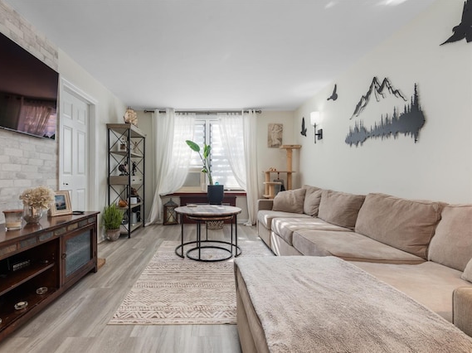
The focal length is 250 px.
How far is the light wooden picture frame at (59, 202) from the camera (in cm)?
243.4
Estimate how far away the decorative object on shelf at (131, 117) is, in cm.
426.6
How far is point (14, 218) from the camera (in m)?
1.76
